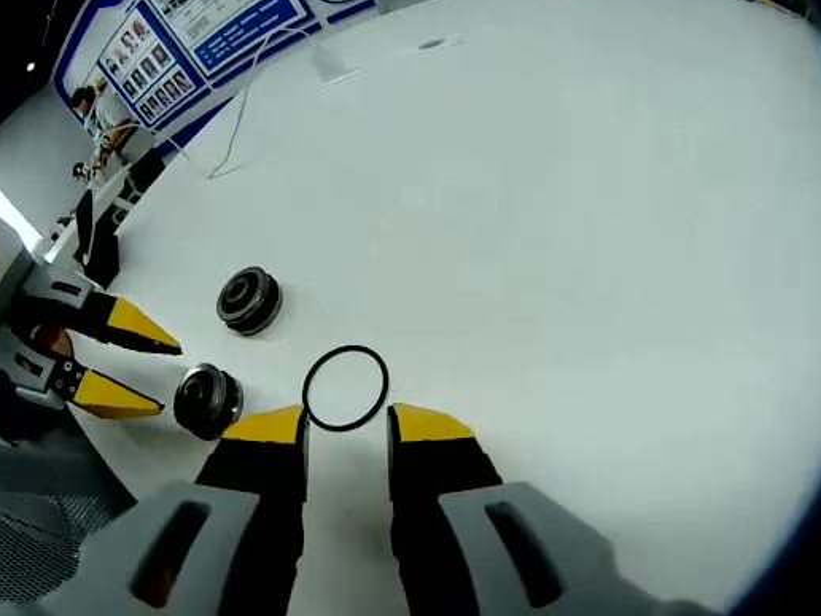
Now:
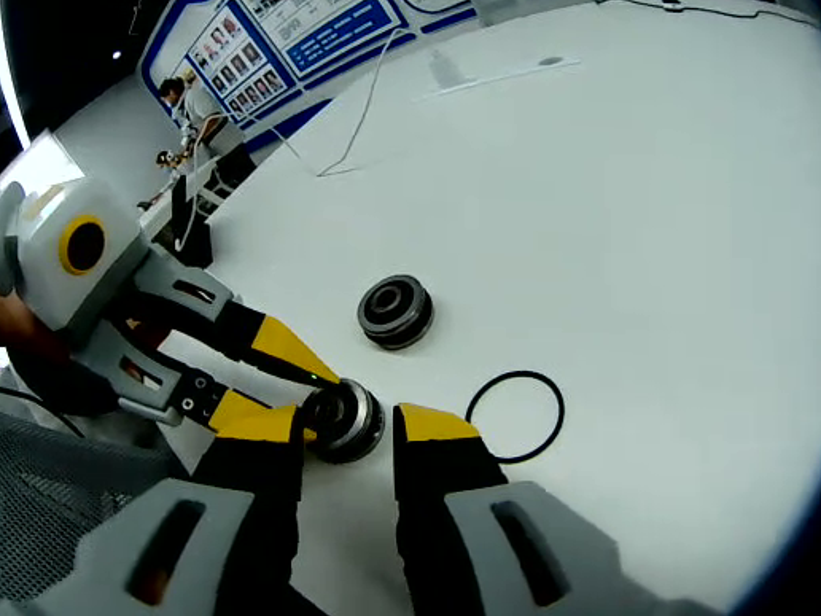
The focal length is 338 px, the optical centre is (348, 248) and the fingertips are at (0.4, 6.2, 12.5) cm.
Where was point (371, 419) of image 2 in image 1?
[226, 395]
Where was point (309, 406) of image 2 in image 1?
[182, 389]
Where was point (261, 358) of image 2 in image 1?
[117, 334]
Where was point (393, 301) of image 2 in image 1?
[242, 291]
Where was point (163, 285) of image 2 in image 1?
[43, 288]
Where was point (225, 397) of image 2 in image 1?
[85, 376]
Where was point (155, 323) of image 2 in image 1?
[46, 325]
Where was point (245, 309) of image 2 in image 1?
[103, 295]
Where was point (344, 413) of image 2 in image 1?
[203, 391]
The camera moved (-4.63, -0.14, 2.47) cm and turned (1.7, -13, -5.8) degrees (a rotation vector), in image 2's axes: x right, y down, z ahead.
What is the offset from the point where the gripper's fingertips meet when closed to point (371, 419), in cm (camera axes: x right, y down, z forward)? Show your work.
Match in image 1: (226, 395)
Lens distortion: too large to triangulate
Depth by eye ≈ 14.2 cm
Right of the camera ≈ 1.1 cm
Down from the camera ≈ 7.9 cm
From the fingertips = (right, down, depth) − fingertips = (1.1, 7.9, 14.2) − (0.4, 6.2, 12.5) = (0.7, 1.7, 1.7) cm
Between the fingers? no
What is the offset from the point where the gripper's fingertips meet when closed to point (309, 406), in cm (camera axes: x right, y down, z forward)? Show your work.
Match in image 1: (182, 389)
Lens distortion: too large to triangulate
Depth by eye ≈ 15.8 cm
Right of the camera ≈ -2.0 cm
Down from the camera ≈ 8.1 cm
From the fingertips = (right, down, depth) − fingertips = (-2.0, 8.1, 15.8) − (0.4, 6.2, 12.5) = (-2.4, 1.9, 3.3) cm
Between the fingers? no
